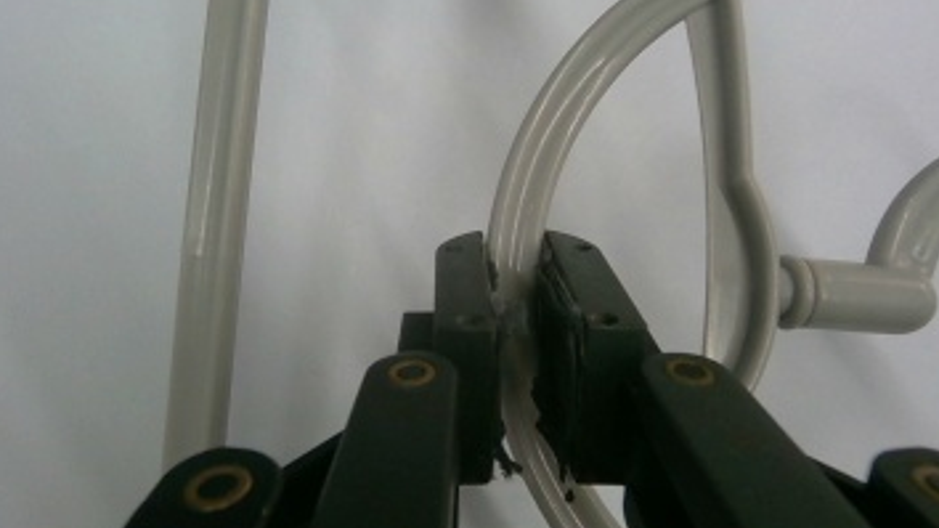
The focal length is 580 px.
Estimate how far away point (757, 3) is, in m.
0.191
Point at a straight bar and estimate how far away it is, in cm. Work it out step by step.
Location: (221, 197)
Edge pixels: (189, 197), (247, 203)
Size in the image = √((247 - 189)² + (203 - 197)²) = 58 px
Real size ≈ 1.6 cm
Distance from the camera = focal length · real size / size in the image = 580 · 1.6 / 58 = 16.0 cm
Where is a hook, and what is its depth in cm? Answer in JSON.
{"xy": [921, 250], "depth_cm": 8.7}
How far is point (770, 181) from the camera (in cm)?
17.8
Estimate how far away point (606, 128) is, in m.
0.177
